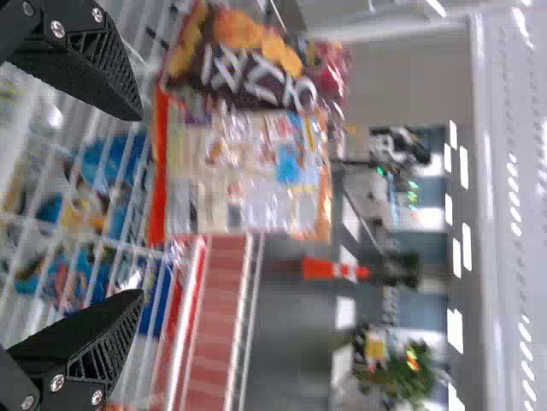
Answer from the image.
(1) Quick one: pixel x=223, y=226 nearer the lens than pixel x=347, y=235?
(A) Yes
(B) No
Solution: A
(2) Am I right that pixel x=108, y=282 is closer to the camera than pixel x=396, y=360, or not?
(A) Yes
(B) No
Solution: A
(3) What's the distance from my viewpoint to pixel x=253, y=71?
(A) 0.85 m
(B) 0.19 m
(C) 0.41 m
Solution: C
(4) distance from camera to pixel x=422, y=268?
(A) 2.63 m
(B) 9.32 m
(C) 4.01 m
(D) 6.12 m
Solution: D
